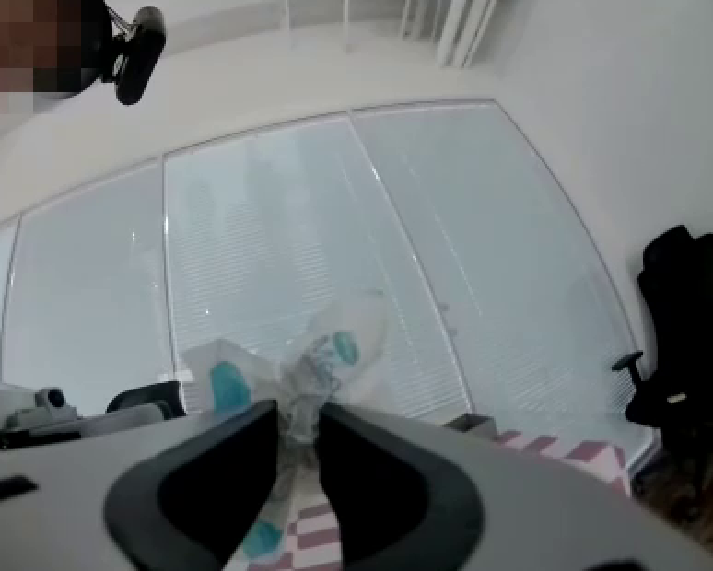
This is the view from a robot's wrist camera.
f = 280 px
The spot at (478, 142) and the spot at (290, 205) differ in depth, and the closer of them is the spot at (290, 205).
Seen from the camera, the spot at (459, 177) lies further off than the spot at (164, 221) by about 0.3m.
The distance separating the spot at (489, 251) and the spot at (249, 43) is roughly 2.2m.
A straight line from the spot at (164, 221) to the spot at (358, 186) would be 0.9m long.
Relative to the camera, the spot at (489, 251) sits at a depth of 1.3m.
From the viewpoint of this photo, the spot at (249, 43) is 1.6m away.
